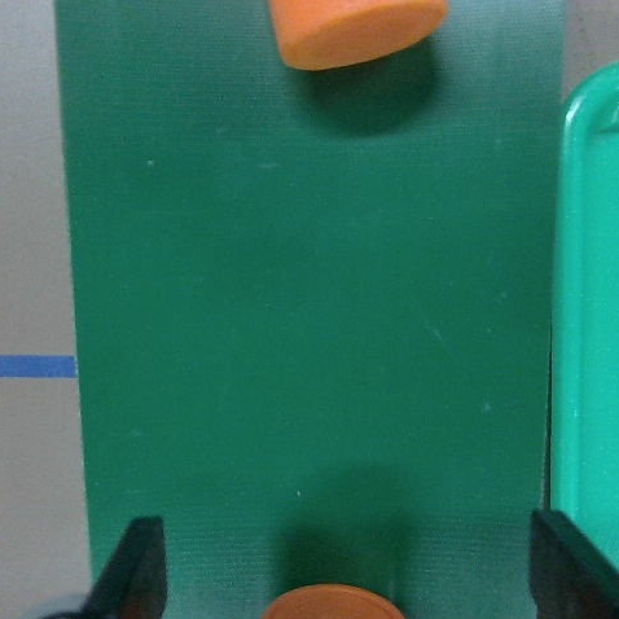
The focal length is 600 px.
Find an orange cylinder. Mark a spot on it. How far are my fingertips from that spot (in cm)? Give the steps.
Where the fingertips would meet: pixel (343, 527), depth ~ 16.0 cm
Orange cylinder: pixel (320, 33), depth ~ 15.8 cm
Forward = object depth - fingertip depth = 15.8 - 16.0 = -0.2 cm
Right of the fingertips ~ -0.6 cm
Down from the fingertips ~ -13.1 cm
Total distance = sqrt(forward**2 + right**2 + down**2) = sqrt((-0.2)**2 + (-0.6)**2 + (-13.1)**2) = 13.1 cm
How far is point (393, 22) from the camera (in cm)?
16.1
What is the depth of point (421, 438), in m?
0.20
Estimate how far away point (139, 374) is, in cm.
19.5
